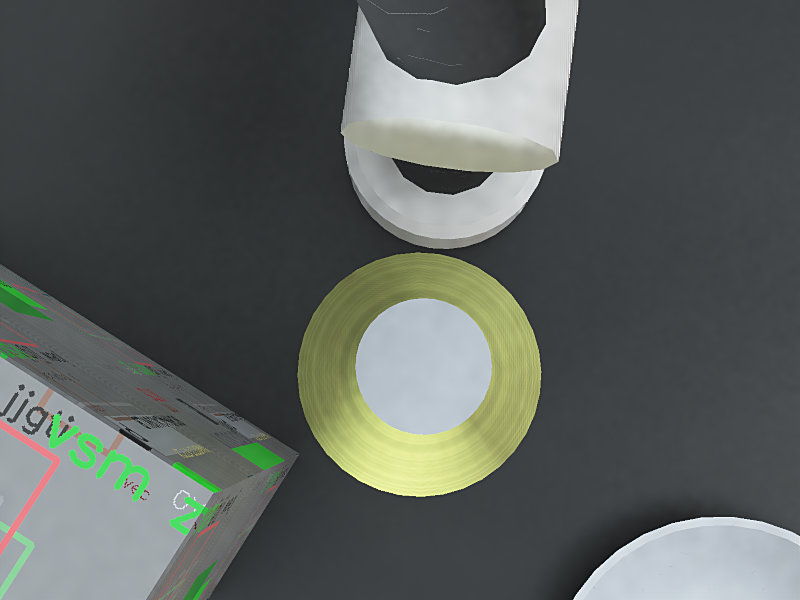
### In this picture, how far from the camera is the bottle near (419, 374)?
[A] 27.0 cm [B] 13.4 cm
A

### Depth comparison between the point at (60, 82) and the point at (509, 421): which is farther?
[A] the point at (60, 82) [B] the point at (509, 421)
A

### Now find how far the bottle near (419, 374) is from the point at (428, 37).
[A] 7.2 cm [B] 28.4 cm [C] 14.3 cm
A

